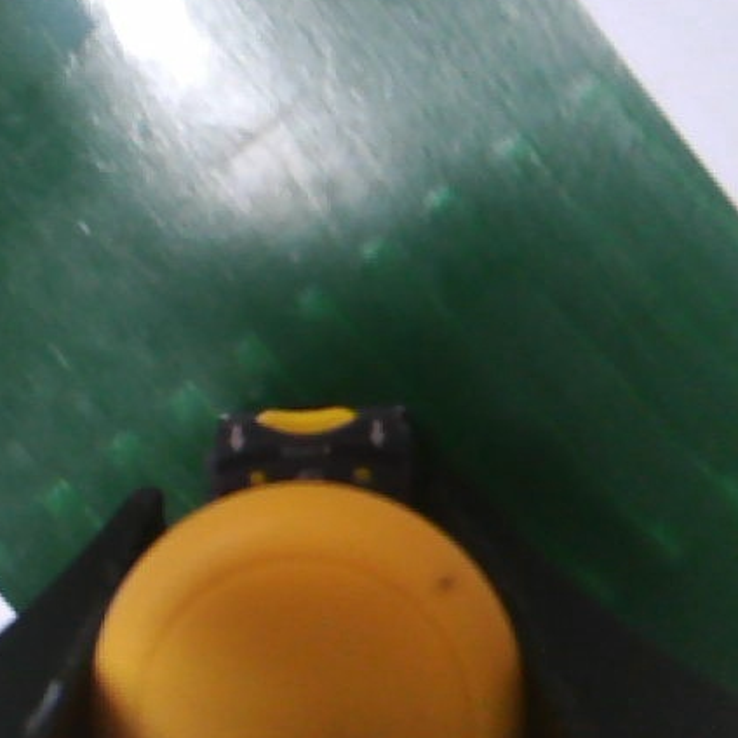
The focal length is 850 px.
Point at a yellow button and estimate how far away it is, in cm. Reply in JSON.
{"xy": [303, 618], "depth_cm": 7.8}
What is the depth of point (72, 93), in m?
0.151
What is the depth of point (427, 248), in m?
0.149
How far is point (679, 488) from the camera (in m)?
0.151
